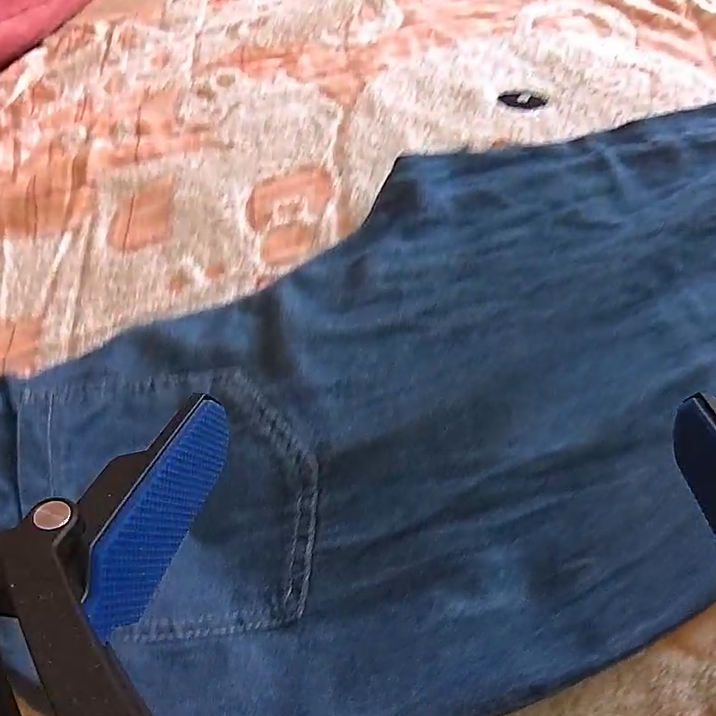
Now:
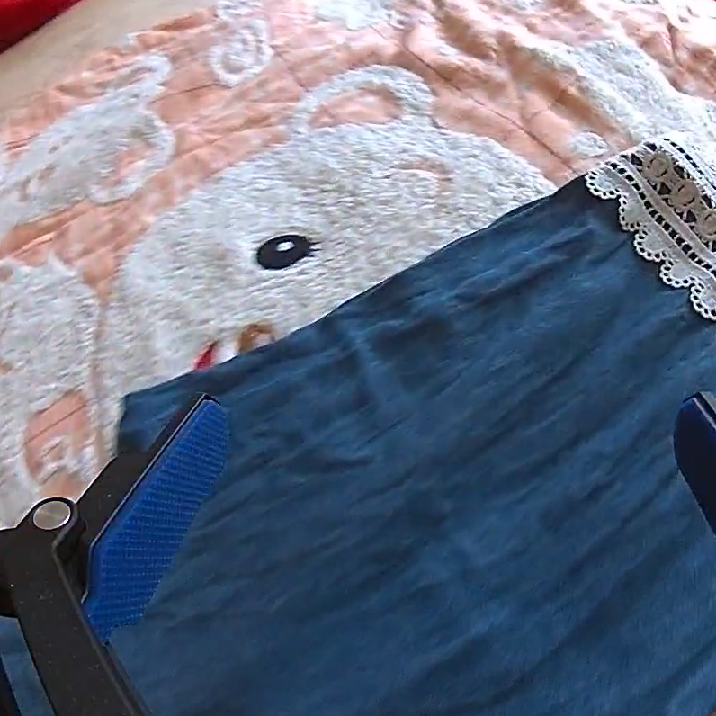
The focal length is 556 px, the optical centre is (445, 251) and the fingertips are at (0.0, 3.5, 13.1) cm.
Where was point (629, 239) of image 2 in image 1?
out of view
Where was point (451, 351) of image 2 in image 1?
[678, 171]
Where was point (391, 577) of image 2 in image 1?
[639, 309]
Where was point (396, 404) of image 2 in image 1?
[639, 195]
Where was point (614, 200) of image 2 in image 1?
out of view
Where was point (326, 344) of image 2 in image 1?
[578, 153]
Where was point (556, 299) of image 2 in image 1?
out of view
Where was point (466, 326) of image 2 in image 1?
[689, 157]
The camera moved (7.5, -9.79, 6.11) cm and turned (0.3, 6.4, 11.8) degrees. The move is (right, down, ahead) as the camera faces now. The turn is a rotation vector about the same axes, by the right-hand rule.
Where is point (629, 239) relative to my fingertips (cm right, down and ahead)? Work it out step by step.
Match in image 1: out of view, so can't triangulate
Estimated depth ≈ 23.5 cm
Right of the camera ≈ 8.1 cm
Down from the camera ≈ -0.5 cm
From the fingertips = (right, down, depth) - fingertips = (8.1, -0.5, 23.5) - (0.0, 3.5, 13.1) = (8.1, -4.0, 10.4) cm
Between the fingers? no
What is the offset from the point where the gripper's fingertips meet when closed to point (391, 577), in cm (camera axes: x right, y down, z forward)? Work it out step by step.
Match in image 1: (639, 309)
Lens distortion: too large to triangulate
Estimated depth ≈ 16.4 cm
Right of the camera ≈ -1.8 cm
Down from the camera ≈ 11.0 cm
From the fingertips = (right, down, depth) - fingertips = (-1.8, 11.0, 16.4) - (0.0, 3.5, 13.1) = (-1.8, 7.5, 3.3) cm
Between the fingers? no
